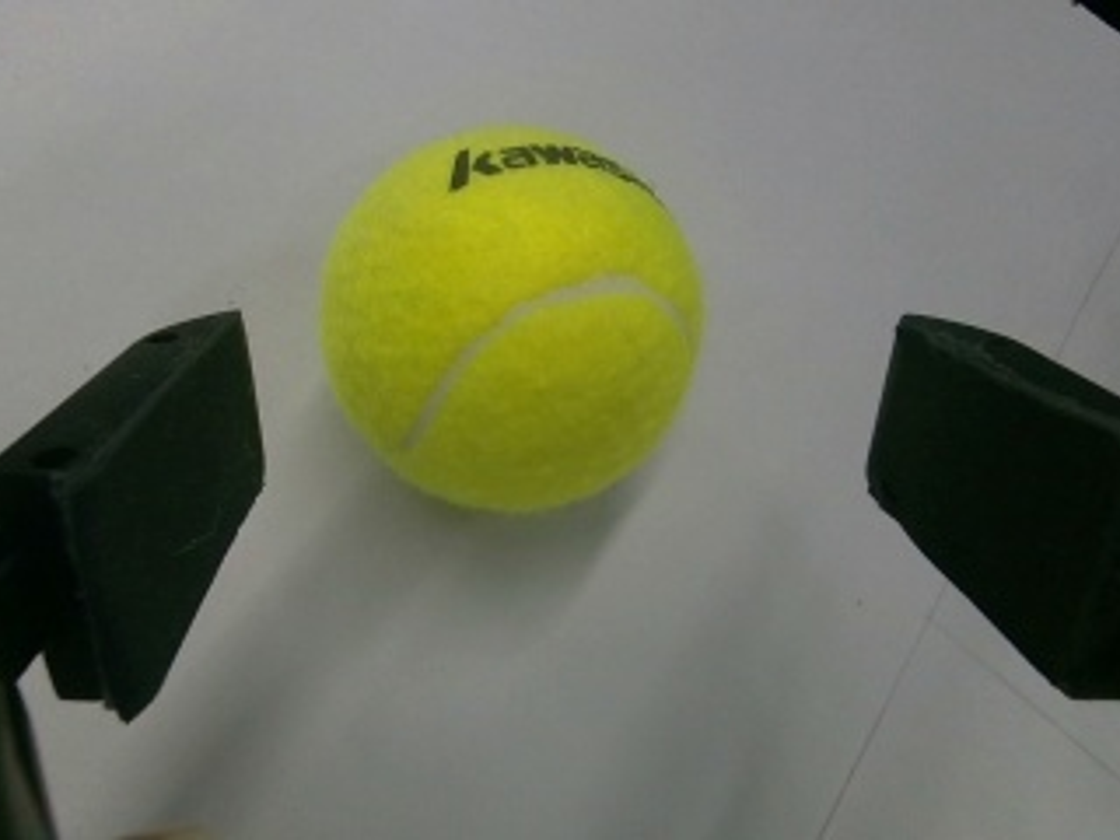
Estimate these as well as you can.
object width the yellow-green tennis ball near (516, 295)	6.1 cm
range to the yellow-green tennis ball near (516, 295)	10.7 cm
